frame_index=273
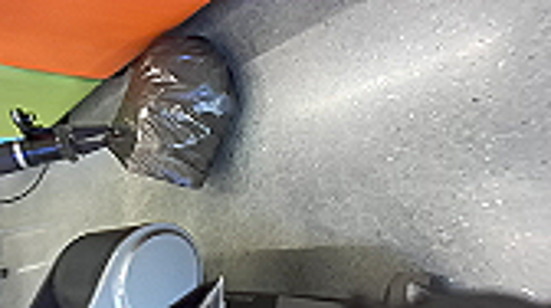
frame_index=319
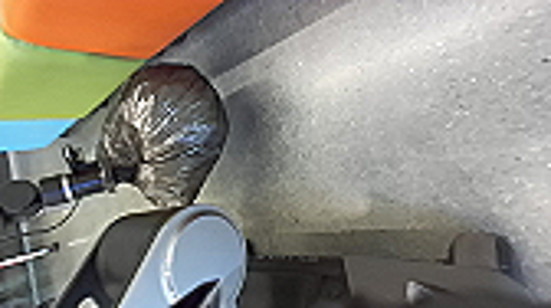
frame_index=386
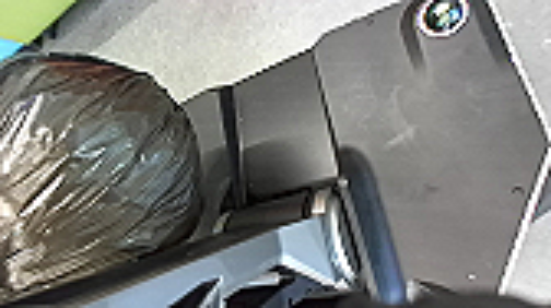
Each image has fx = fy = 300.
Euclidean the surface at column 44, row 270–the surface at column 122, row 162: 11.1 cm
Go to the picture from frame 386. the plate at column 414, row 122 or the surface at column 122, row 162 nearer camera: The surface at column 122, row 162
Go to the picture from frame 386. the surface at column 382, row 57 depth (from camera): 40.7 cm
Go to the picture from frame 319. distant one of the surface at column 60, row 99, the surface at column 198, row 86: The surface at column 60, row 99
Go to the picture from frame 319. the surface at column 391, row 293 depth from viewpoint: 35.6 cm
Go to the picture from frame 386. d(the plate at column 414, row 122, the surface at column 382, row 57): 10.2 cm
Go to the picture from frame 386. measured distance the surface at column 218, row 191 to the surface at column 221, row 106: 15.8 cm
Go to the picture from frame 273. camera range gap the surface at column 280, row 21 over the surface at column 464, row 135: 18.2 cm
